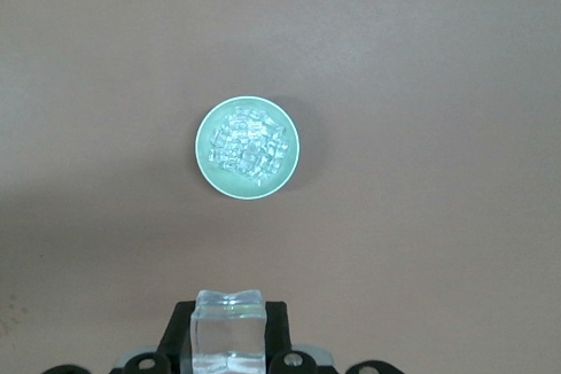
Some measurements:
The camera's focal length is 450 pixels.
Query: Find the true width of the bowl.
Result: about 13.7 centimetres
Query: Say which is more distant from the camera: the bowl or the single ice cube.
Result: the bowl
